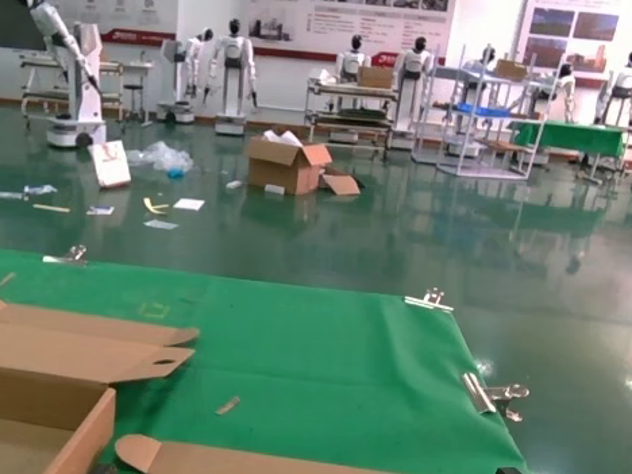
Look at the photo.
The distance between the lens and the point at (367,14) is 613 centimetres.
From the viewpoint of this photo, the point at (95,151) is 391 centimetres away.
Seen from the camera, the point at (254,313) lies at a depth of 74 centimetres.
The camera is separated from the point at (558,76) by 586 centimetres.
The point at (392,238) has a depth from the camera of 368 centimetres.
